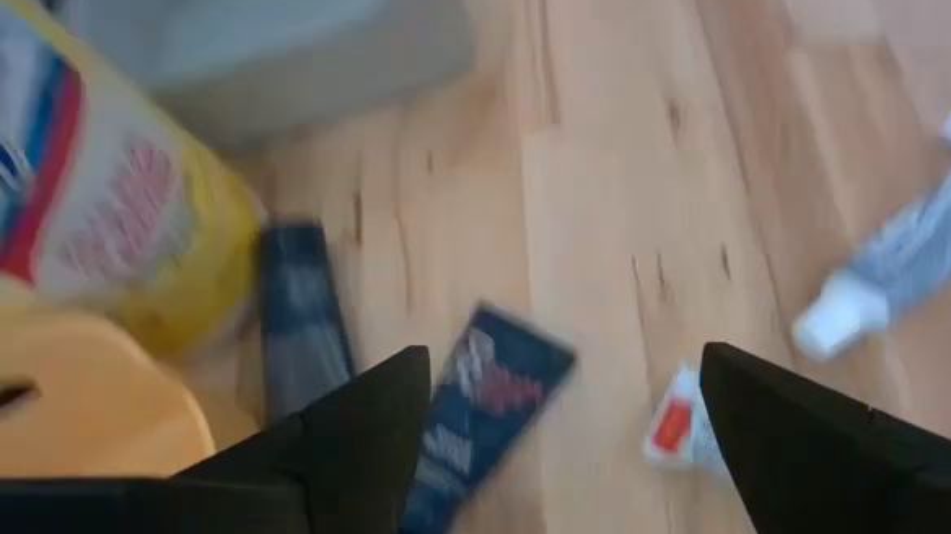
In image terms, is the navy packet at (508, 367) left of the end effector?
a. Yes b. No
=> a.
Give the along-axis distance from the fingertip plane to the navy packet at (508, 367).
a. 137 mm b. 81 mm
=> b.
